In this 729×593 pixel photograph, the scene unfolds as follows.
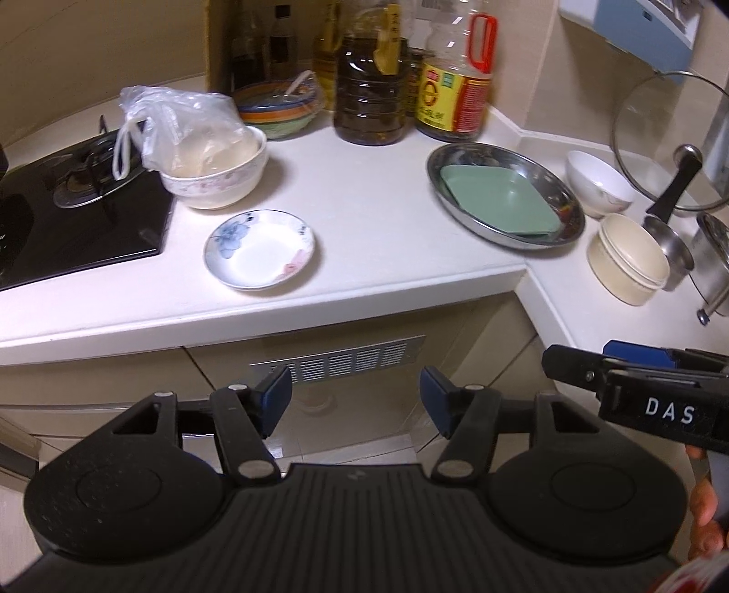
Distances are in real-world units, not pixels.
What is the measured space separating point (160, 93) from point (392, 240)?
304 mm

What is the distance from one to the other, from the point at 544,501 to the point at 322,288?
10.46 inches

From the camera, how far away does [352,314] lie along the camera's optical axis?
1.036 feet

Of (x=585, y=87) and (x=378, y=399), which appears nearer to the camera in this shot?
(x=585, y=87)

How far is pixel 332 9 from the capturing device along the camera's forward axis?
40.6 cm

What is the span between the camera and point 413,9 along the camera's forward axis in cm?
45.7

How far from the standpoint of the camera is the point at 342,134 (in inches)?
18.59

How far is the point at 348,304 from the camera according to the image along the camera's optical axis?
0.994 feet

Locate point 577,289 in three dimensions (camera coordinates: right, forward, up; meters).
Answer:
(0.247, 0.319, -0.001)

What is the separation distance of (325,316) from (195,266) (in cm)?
14.0

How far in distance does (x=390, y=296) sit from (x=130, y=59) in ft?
2.482

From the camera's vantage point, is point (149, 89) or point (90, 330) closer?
point (90, 330)

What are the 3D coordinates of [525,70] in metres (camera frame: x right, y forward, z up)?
(0.260, 0.392, 0.333)

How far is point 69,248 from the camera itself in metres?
0.313

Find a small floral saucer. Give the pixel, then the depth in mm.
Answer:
(260, 249), 322 mm

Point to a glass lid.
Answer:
(670, 142)

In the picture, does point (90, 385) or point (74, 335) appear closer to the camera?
point (74, 335)

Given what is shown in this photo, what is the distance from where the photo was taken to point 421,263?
0.326 meters

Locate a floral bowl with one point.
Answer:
(219, 176)

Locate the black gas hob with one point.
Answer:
[68,205]

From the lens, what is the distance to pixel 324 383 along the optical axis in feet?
1.584

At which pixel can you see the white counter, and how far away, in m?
(365,192), 0.395 m
